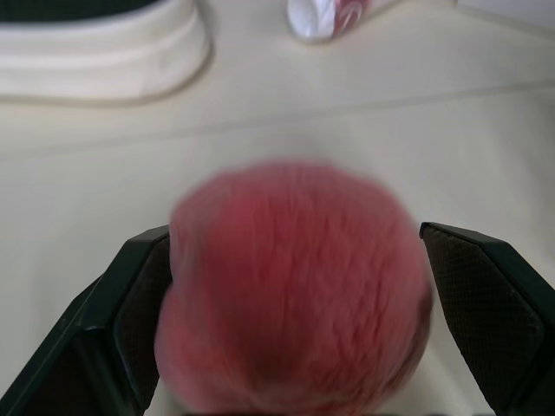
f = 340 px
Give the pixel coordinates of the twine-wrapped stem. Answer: No twine-wrapped stem visible
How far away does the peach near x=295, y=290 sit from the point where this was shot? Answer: 6.5 cm
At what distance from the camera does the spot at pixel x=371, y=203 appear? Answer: 8.2 cm
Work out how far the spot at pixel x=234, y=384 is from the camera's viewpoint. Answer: 6.3 cm
